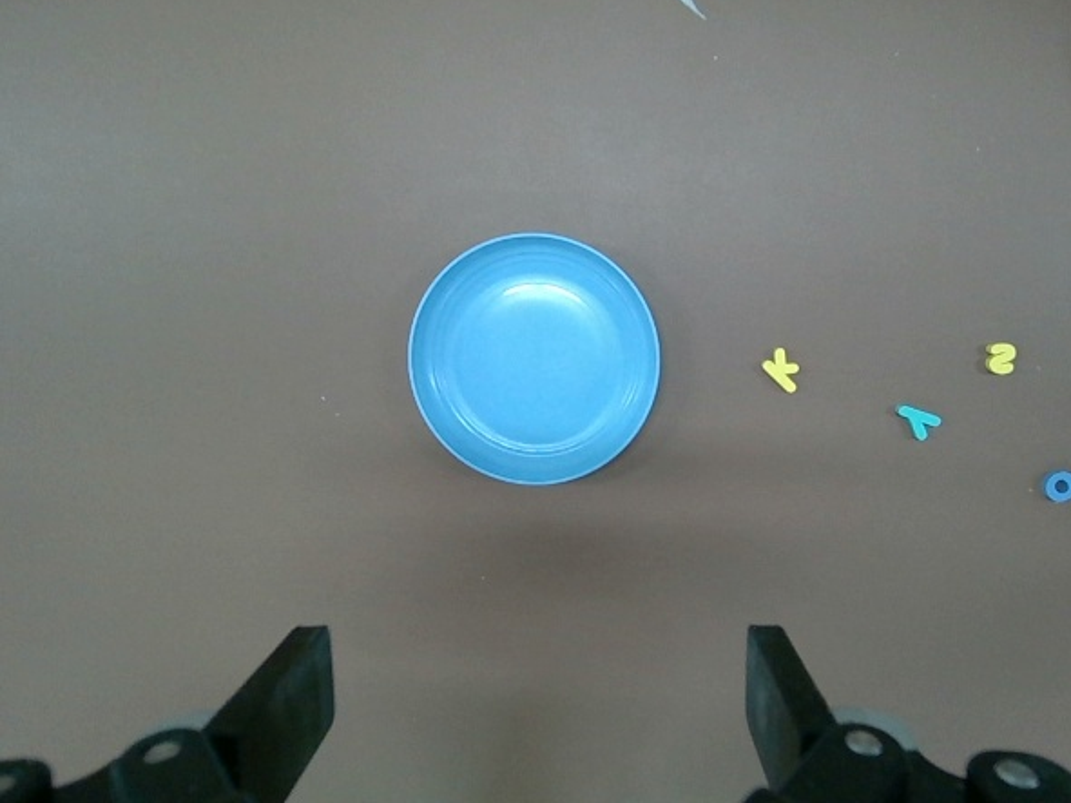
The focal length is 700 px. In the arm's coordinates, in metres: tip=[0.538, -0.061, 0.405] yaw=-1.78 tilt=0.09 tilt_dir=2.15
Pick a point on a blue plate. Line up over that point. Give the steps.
Blue plate: at (533, 332)
Spot straight below the gripper: (603, 378)
Offset right in the image ≈ -0.056 m
Offset up in the image ≈ 0.037 m
Image right, in the arm's axes = (cos(yaw), sin(yaw)) = (cos(-1.78), sin(-1.78)) = (-0.208, -0.978)
Image up, in the arm's axes = (-sin(yaw), cos(yaw)) = (0.978, -0.208)
Move = offset right × image right + offset up × image up = -0.056 × (-0.208, -0.978) + 0.037 × (0.978, -0.208) = (0.048, 0.047) m
Goal = tip + move = (0.538, -0.061) + (0.048, 0.047) = (0.586, -0.014) m
Distance to move = √(0.048² + 0.047²) = 0.067 m
Lined up before moving (within 0.02 m)? 0.067 ≥ 0.02, so no
